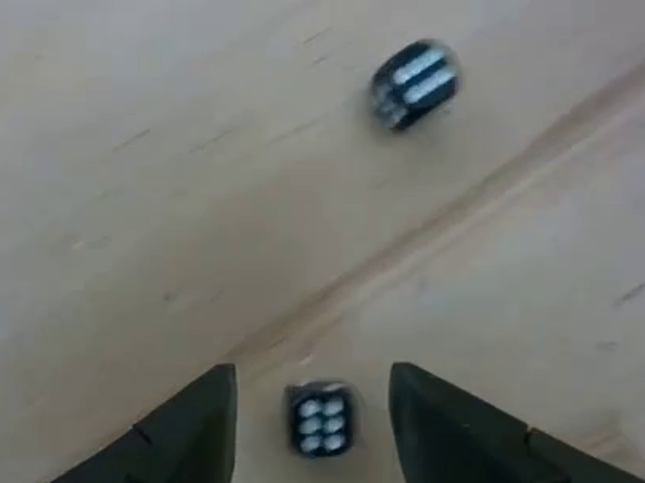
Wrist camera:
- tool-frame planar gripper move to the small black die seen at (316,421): left 0.0cm, down 0.8cm
